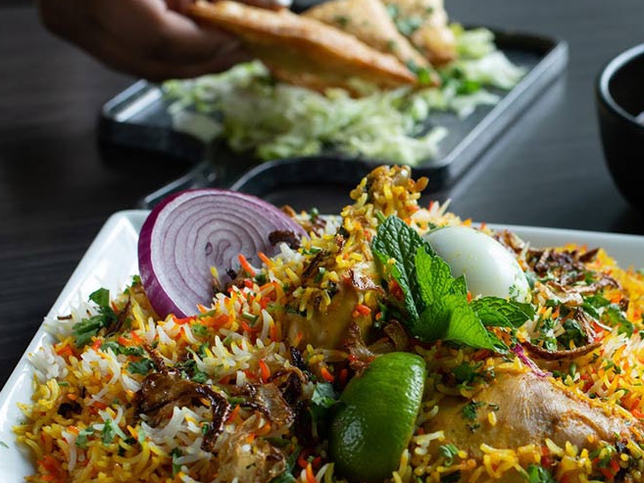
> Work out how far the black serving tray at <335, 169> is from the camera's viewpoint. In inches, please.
approximately 28.5 in
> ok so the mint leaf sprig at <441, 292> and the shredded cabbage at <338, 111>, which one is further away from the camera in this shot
the shredded cabbage
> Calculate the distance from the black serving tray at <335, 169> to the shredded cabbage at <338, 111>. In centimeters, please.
approximately 4.7 cm
